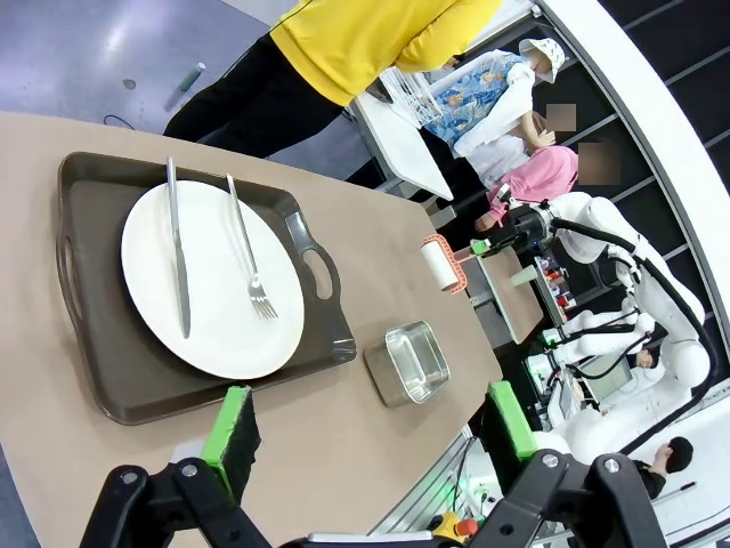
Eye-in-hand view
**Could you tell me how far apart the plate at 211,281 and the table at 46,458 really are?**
10.8 inches

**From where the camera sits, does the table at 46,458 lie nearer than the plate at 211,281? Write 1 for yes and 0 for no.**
1

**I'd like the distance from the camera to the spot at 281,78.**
40.3 inches

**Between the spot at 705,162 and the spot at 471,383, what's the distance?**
143.7 inches

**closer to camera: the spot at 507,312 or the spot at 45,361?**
the spot at 45,361

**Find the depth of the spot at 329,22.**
35.6 inches

